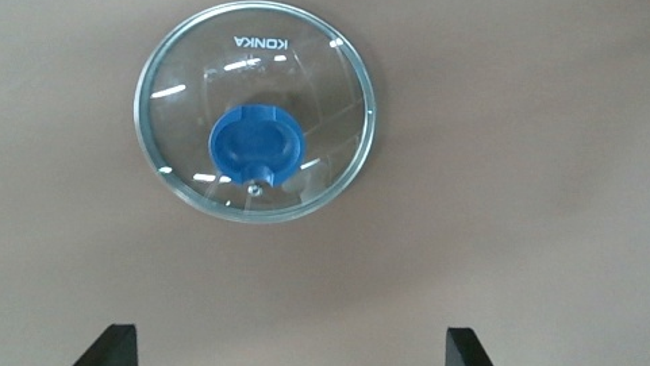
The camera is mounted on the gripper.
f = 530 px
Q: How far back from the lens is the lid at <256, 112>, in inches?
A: 13.1 inches.
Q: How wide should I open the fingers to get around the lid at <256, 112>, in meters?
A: 0.173 meters.
